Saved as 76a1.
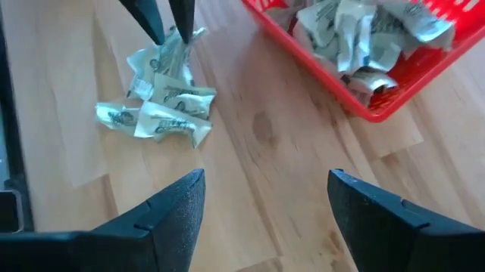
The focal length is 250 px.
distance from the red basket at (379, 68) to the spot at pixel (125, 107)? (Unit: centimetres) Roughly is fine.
22
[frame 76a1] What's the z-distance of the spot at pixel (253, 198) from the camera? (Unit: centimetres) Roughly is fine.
20
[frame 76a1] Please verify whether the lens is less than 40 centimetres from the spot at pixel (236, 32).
Yes
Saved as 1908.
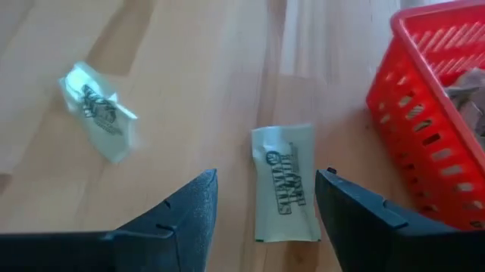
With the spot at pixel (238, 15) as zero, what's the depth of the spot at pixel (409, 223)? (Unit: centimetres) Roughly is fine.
-12
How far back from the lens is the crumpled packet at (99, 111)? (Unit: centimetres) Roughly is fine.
14
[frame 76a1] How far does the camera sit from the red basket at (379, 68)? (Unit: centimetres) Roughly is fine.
17
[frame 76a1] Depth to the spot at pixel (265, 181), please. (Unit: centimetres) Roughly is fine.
20
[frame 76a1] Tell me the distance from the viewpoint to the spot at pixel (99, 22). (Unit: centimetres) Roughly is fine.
28
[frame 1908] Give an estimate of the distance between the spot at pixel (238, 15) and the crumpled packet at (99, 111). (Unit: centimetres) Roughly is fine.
12
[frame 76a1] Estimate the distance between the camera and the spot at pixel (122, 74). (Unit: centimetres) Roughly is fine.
26
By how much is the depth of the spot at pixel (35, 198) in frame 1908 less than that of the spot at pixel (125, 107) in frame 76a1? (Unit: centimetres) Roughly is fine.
12
